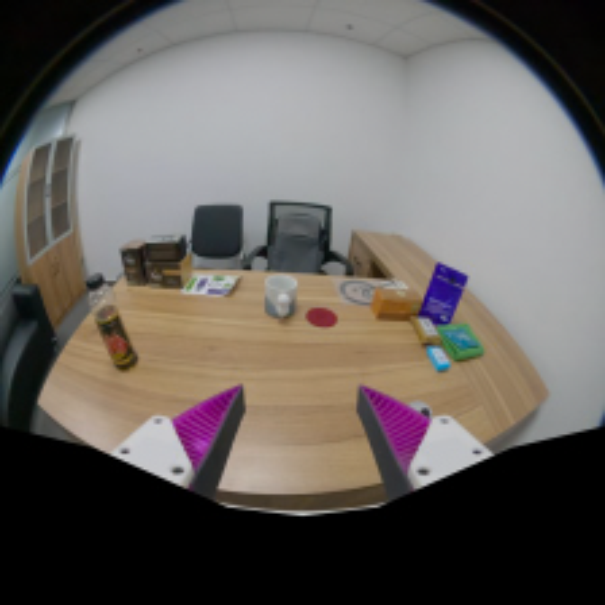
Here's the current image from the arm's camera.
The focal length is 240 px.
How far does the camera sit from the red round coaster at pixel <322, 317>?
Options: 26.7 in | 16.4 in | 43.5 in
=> 26.7 in
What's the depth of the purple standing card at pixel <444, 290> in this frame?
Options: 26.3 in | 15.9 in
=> 26.3 in
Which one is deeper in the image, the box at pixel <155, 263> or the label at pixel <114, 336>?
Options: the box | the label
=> the box
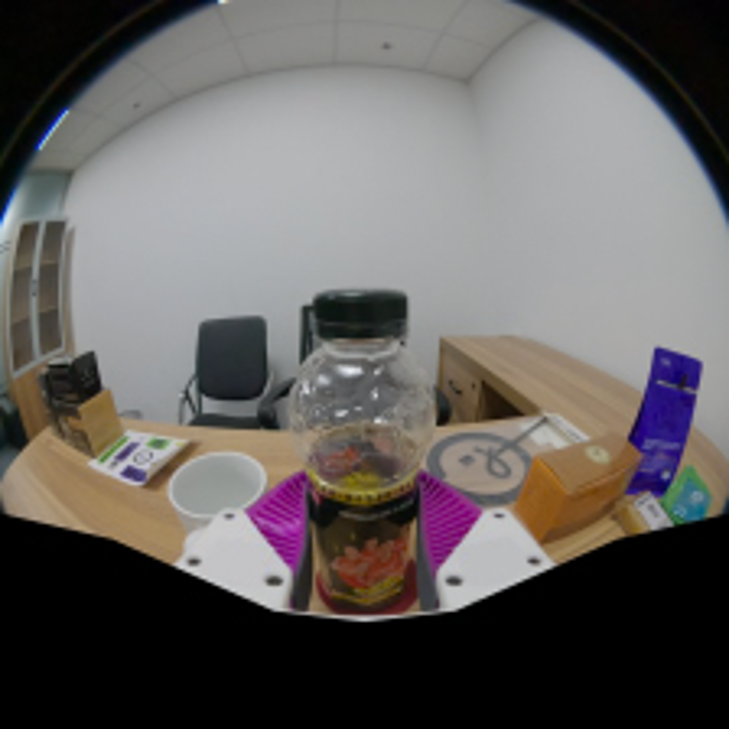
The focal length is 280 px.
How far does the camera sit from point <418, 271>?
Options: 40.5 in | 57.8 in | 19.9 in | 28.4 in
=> 57.8 in
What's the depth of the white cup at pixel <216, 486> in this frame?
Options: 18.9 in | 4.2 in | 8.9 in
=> 8.9 in
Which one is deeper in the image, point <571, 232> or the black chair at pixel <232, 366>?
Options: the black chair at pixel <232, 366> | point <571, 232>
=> the black chair at pixel <232, 366>
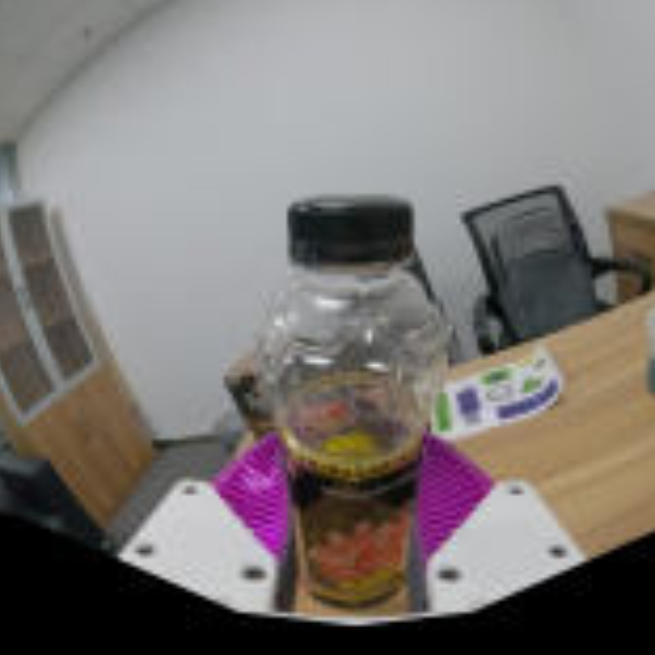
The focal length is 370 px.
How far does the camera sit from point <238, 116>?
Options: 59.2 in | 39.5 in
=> 59.2 in
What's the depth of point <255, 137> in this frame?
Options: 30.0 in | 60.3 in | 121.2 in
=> 60.3 in
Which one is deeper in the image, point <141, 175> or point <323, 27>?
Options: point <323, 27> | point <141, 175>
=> point <141, 175>
